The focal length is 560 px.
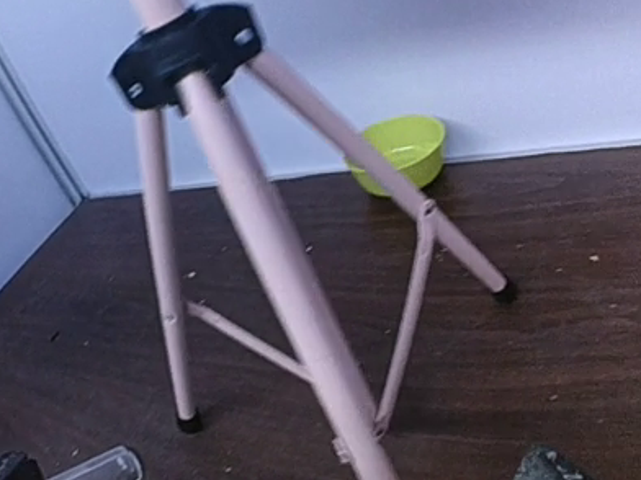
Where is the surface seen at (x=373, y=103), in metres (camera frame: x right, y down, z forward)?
(0.062, -0.155, 0.621)

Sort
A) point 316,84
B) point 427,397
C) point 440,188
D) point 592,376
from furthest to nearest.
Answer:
1. point 316,84
2. point 440,188
3. point 427,397
4. point 592,376

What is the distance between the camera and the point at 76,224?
81.9 centimetres

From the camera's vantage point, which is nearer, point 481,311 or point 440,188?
point 481,311

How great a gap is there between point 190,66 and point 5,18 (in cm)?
75.8

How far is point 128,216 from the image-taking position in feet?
2.546

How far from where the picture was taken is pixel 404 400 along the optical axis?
1.280ft

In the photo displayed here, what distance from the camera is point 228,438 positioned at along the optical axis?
413 mm

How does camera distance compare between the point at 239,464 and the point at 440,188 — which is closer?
the point at 239,464

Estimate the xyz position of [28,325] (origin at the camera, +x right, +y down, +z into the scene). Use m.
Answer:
(-0.368, 0.116, 0.635)

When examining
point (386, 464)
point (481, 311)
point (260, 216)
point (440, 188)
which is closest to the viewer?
point (260, 216)

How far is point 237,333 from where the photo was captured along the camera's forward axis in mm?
338

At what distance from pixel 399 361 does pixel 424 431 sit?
0.234 ft

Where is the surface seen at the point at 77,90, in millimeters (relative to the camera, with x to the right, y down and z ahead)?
(-369, -226, 768)

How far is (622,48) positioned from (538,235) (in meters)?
0.212

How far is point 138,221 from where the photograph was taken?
0.755 metres

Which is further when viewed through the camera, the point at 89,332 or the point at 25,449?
the point at 89,332

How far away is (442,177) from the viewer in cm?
58.7

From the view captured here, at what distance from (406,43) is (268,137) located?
226 millimetres

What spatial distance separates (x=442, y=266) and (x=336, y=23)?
288 mm

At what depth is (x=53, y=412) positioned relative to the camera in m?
0.495

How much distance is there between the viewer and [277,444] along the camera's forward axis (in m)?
0.395

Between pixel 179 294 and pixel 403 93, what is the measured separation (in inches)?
15.37
